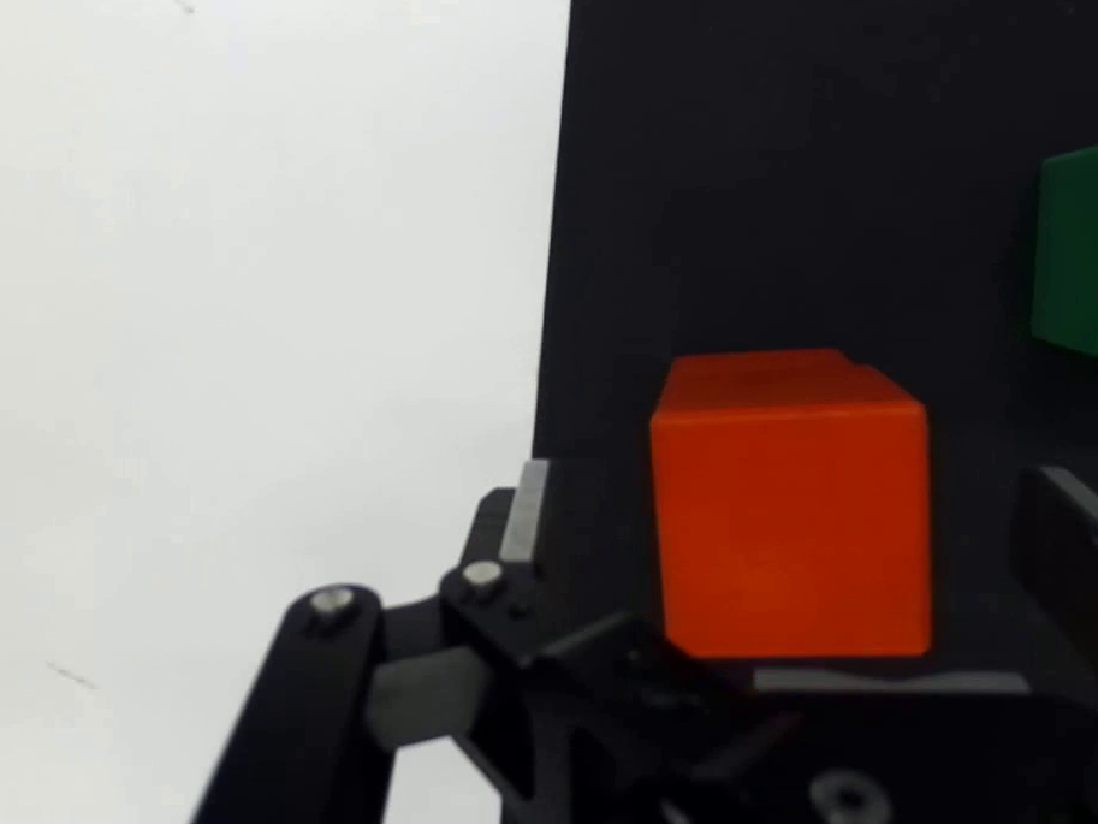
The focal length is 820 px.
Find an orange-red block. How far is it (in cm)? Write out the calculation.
Location: (790, 434)
Edges: (656, 507), (929, 501)
Size in pixels = √((929 - 656)² + (507 - 501)²) = 273 px
Real size ≈ 5.2 cm
Depth = focal length × real size / size in pixels = 820 × 5.2 / 273 = 15.6 cm
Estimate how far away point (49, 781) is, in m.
0.311
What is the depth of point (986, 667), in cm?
25.5
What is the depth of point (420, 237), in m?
0.255
